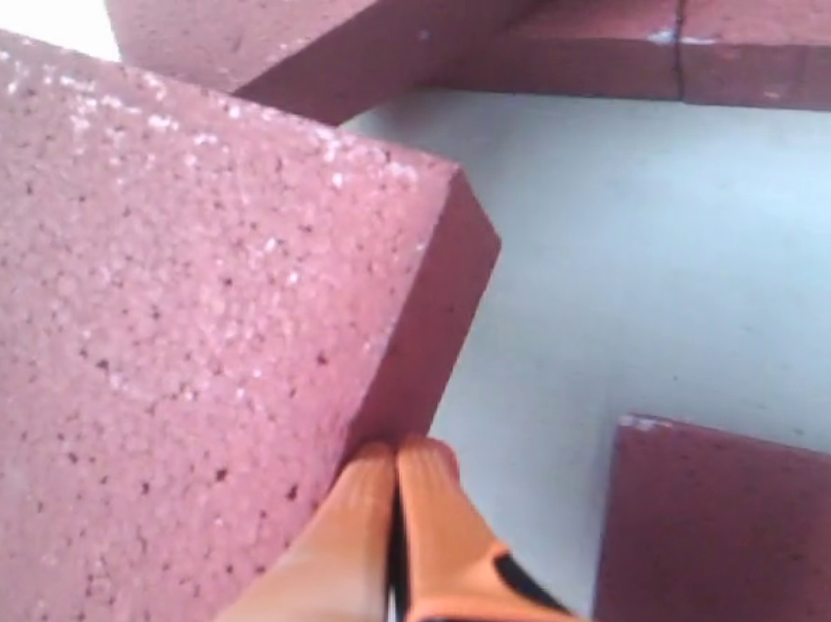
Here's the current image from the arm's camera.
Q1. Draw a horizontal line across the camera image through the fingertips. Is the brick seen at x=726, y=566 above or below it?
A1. Below.

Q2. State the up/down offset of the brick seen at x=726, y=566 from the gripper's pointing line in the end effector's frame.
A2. 68 mm down.

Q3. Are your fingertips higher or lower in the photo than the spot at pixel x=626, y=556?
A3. Higher.

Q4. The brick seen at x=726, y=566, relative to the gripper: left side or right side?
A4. Right.

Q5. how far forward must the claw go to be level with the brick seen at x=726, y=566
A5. 59 mm.

